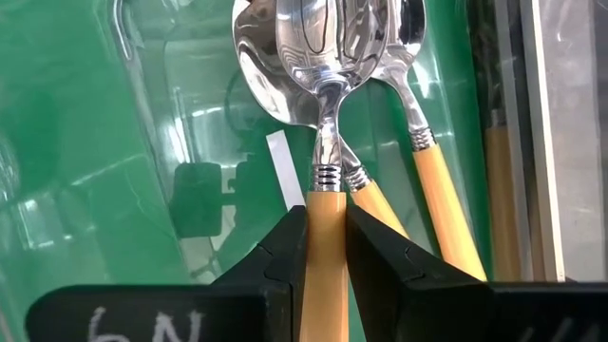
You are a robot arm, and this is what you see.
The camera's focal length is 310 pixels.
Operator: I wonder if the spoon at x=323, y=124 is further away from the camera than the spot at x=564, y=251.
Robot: No.
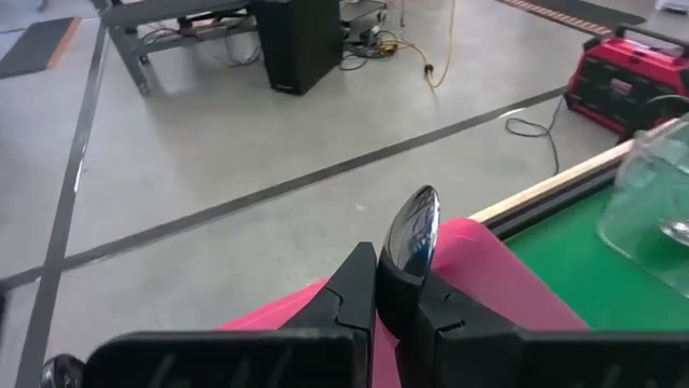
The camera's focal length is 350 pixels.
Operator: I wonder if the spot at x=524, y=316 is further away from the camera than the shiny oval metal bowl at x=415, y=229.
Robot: Yes.
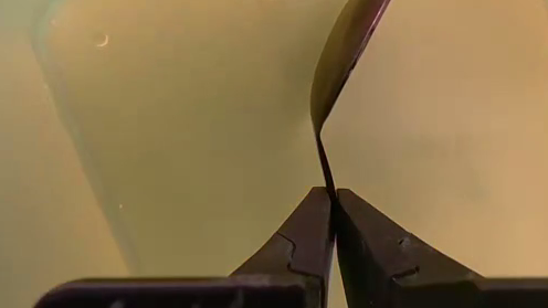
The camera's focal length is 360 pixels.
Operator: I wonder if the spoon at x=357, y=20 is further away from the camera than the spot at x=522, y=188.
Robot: No.
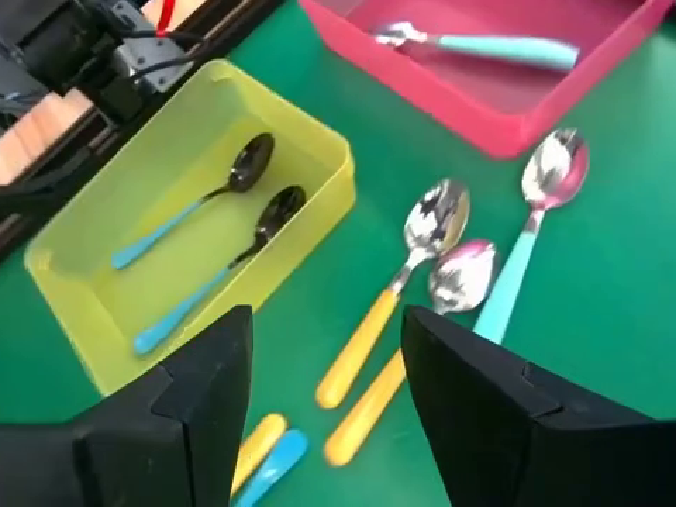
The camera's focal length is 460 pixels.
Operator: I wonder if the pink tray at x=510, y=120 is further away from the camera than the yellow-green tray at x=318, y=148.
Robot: No.
